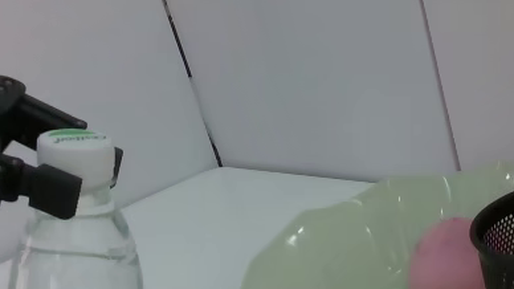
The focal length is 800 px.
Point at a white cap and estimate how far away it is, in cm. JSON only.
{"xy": [77, 151], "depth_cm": 32.6}
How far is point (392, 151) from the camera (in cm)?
71.1
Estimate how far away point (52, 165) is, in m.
0.329
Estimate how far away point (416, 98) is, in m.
0.657
